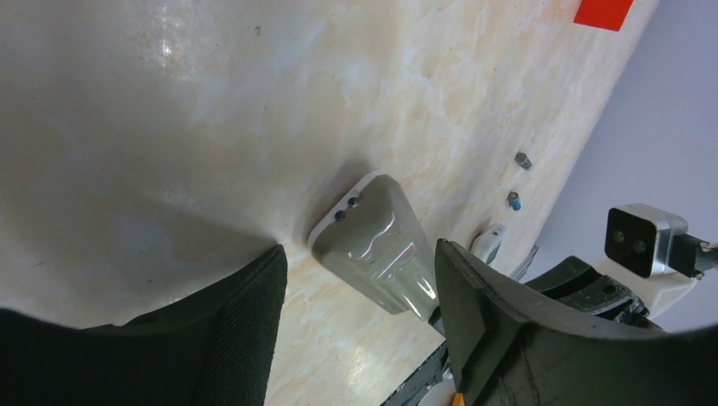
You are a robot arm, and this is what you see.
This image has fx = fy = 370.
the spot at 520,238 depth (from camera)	59.3cm
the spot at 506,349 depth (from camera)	8.0cm
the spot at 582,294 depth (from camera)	23.6cm
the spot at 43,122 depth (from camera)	7.4cm
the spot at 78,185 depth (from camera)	8.4cm
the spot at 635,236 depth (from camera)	24.9cm
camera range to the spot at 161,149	9.5cm
